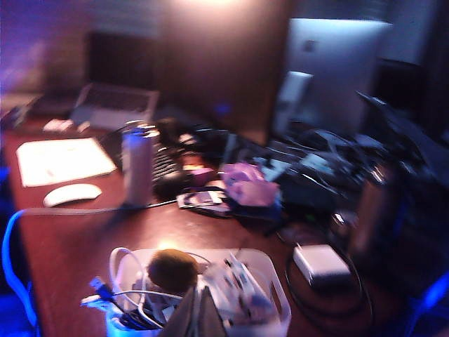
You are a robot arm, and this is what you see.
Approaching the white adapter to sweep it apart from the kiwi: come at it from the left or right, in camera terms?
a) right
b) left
b) left

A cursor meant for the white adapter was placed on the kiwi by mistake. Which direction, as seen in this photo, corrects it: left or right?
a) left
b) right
b) right

